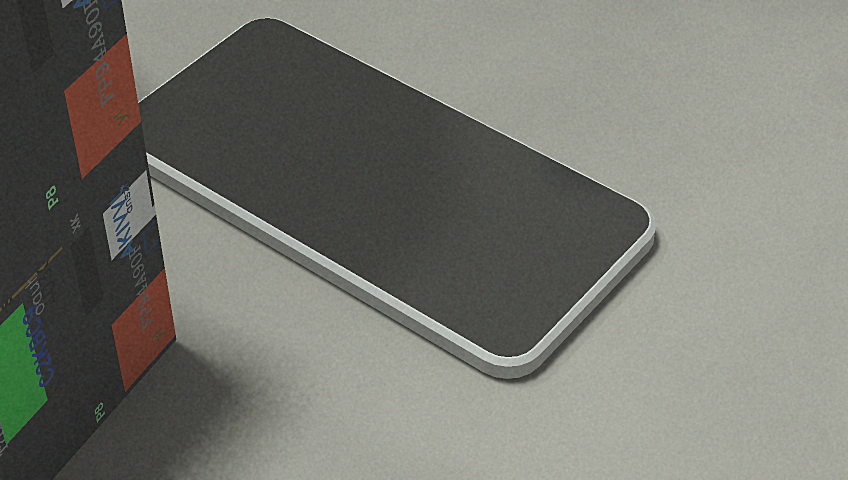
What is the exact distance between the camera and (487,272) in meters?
0.463

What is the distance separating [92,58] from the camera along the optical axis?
0.371 m

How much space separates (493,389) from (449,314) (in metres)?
0.024

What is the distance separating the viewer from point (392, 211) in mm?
480

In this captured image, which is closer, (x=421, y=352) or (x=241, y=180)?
(x=421, y=352)

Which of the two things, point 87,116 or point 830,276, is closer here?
point 87,116

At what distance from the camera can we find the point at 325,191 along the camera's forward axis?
0.486 m

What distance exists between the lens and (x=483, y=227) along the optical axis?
0.475m

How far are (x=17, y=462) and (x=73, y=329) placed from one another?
0.035m

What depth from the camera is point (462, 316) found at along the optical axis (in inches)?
17.79

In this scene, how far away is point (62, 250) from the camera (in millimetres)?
389

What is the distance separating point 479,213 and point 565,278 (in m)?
0.034

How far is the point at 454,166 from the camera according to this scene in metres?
0.493

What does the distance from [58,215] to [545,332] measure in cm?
13.6

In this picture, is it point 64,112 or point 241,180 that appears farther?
point 241,180

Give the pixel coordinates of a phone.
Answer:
[393,194]

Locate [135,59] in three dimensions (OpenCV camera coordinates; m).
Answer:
(-0.093, -0.058, 0.540)

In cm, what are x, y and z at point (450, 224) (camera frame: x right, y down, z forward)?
(0.8, -0.4, 47.6)
